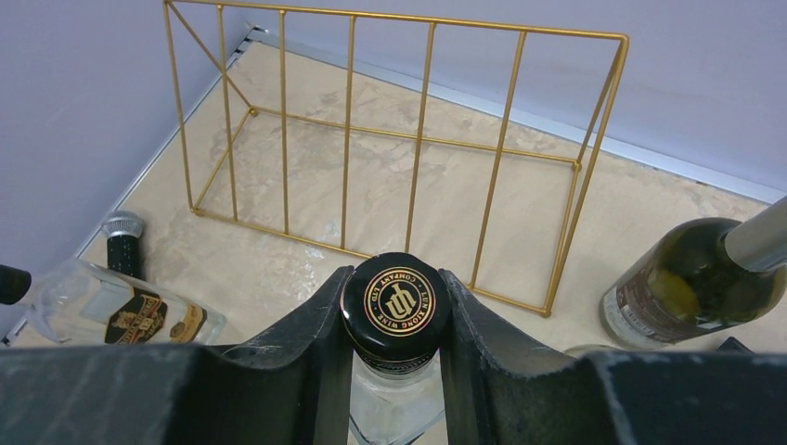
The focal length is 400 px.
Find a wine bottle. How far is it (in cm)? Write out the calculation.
Position in the image: (701, 286)
Edge pixels: (684, 223), (714, 331)
Size in pixels = sqrt((714 - 684)^2 + (331 - 223)^2) = 112 px
Physical size ≈ 7.5 cm
Depth = focal length * physical size / size in pixels = 400 * 7.5 / 112 = 26.8 cm
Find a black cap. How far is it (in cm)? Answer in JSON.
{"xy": [394, 303], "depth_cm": 11.2}
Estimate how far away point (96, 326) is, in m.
0.367
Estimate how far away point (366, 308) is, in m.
0.112
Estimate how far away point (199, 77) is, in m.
0.738
